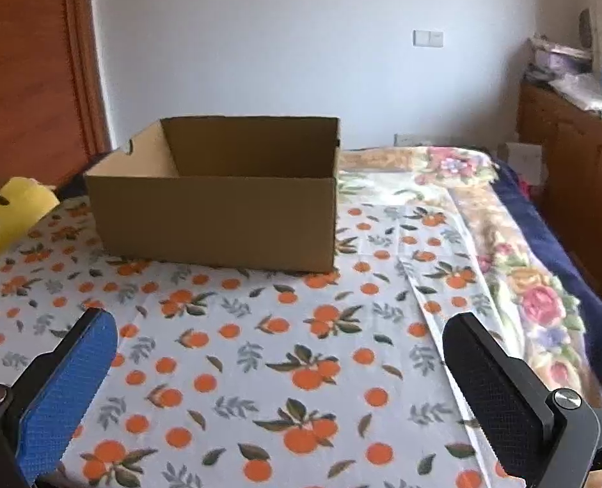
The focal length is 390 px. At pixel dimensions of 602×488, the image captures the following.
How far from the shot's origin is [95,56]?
1.961m

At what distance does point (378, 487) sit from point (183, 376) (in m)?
0.196

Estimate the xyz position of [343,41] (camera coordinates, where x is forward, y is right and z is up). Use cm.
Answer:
(191.7, 24.3, 108.7)

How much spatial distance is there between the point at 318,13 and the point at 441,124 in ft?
3.112

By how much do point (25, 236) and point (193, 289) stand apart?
340 millimetres

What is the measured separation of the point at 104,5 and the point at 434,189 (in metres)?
2.135

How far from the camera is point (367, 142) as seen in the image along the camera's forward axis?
223.1 cm

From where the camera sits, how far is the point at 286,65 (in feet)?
6.608

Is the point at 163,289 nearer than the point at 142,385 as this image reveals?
No

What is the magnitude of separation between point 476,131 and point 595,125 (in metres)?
0.903

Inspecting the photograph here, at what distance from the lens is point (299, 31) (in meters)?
1.905

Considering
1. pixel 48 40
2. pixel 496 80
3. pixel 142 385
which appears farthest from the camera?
pixel 496 80

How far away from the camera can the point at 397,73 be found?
78.23 inches

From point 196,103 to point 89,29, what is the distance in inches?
32.79

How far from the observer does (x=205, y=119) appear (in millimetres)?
605

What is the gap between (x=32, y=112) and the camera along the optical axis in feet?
3.055

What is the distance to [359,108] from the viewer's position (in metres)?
2.122

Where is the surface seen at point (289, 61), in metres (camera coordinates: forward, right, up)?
(1.999, -0.057, 1.003)

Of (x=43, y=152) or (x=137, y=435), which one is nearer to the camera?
(x=137, y=435)

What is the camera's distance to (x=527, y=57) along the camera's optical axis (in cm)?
183.1

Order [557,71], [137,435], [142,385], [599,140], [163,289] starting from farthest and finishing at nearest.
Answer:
[557,71] > [599,140] > [163,289] > [142,385] > [137,435]

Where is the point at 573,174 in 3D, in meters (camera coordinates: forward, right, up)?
(1.486, 1.268, 0.282)
